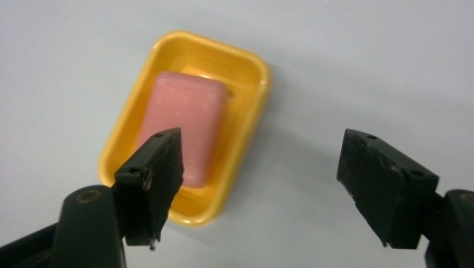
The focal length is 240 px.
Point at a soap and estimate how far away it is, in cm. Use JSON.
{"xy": [185, 122], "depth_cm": 16.5}
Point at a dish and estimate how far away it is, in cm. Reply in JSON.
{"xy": [252, 67], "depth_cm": 18.0}
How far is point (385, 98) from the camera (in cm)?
20.1
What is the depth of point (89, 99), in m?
0.218
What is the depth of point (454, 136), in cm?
19.3
